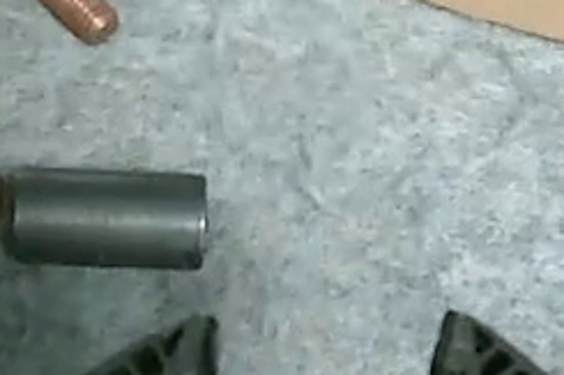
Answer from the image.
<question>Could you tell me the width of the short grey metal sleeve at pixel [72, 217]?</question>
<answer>About 1.8 centimetres.</answer>
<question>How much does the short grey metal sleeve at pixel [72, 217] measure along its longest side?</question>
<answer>About 3.4 centimetres.</answer>
